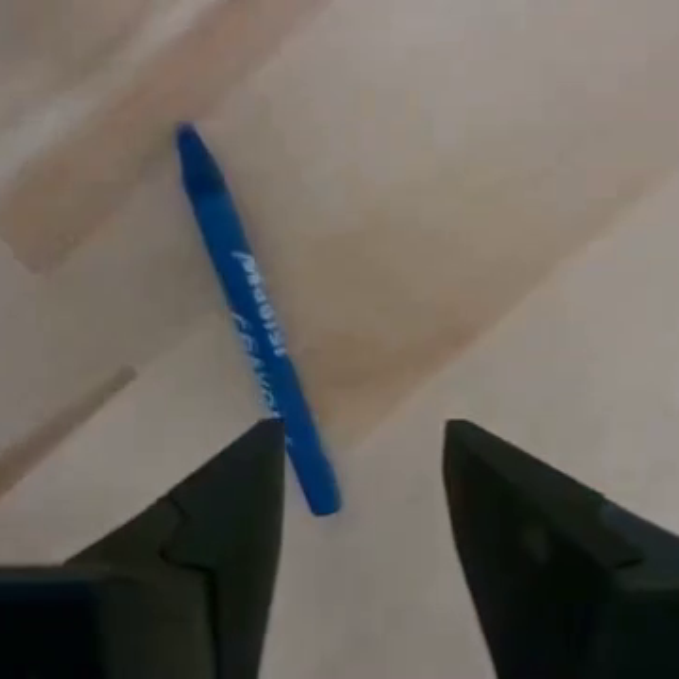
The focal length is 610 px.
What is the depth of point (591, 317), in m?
0.15
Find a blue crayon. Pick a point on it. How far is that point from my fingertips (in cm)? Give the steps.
Where the fingertips would meet: at (375, 451), depth ≈ 11.0 cm
Blue crayon: at (259, 325), depth ≈ 13.0 cm
Ahead = object depth - fingertip depth = 13.0 - 11.0 = 2.0 cm
Right of the fingertips ≈ -2.3 cm
Down from the fingertips ≈ -2.3 cm
Total distance = √(ahead² + right² + down²) = √(2.0² + (-2.3)² + (-2.3)²) = 3.8 cm
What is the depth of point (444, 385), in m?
0.15
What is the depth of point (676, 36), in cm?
13.7
